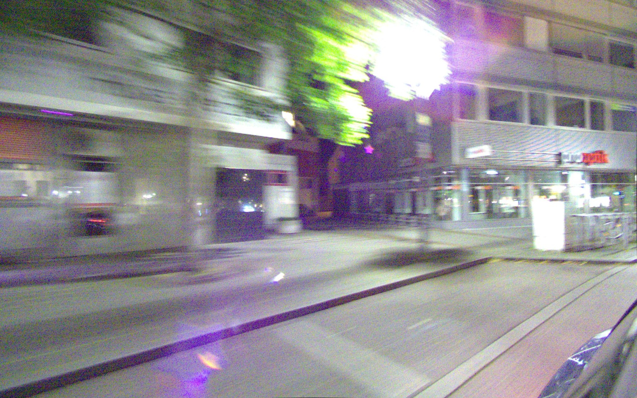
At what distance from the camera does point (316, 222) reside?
22.1 meters

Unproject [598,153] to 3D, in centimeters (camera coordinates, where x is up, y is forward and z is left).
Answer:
(206, 1679, -1446)

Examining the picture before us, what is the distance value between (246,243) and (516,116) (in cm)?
1507

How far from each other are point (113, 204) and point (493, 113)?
18.3 metres

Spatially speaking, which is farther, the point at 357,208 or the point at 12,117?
the point at 357,208

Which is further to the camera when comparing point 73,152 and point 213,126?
point 213,126

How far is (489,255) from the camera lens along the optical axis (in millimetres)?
7558

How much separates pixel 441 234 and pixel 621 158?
1336cm

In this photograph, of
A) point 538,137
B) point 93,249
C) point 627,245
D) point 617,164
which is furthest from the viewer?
point 617,164

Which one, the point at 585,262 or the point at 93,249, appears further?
the point at 93,249

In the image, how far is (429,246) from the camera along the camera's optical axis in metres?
9.01

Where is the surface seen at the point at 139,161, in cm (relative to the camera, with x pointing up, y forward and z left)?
(88, 890, 472)

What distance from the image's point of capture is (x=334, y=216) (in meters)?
28.8

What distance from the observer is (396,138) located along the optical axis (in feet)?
61.1

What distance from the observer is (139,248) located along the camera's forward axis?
8813mm

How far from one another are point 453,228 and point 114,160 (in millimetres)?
14212

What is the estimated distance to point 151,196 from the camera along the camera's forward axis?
29.8 ft

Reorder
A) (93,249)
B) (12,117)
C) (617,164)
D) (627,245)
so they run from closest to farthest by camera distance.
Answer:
(12,117) → (93,249) → (627,245) → (617,164)

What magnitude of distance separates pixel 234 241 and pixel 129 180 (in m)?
3.38

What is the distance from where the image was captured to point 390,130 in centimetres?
2212

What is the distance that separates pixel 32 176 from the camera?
7.57m

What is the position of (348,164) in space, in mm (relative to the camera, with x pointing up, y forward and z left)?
(2252, 24840, -2616)

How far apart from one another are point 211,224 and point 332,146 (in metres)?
46.8
